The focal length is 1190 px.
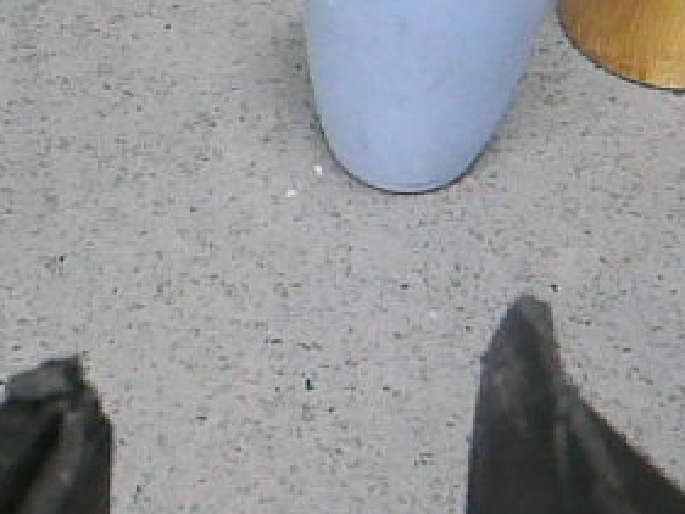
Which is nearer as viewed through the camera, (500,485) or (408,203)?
(500,485)

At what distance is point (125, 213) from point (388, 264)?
8.9cm

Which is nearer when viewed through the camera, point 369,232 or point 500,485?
point 500,485

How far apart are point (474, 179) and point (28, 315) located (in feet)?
0.505

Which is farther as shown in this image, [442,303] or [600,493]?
[442,303]

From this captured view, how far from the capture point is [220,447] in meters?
0.346

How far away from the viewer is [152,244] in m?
0.386

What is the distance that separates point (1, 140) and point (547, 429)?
1.115 ft

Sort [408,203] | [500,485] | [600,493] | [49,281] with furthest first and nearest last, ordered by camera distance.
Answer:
[408,203] > [49,281] > [500,485] > [600,493]

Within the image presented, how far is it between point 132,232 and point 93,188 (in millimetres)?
23

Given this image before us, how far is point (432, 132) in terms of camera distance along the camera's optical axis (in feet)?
1.198

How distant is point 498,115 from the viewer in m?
0.375

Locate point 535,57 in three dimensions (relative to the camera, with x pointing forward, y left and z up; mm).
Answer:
(445, -72, 75)

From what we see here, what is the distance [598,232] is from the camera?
397 mm

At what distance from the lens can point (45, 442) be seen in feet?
0.319

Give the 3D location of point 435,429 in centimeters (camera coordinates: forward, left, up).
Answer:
(35.2, -2.7, -5.0)

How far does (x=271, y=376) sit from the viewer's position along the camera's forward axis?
0.360 m

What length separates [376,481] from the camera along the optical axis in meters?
0.342

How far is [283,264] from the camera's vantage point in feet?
1.261

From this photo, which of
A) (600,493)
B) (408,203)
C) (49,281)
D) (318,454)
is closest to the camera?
(600,493)

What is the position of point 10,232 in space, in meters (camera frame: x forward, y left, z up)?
(0.387, 0.108, 0.008)

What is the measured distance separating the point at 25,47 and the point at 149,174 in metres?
0.078

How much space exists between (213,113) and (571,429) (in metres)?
0.336
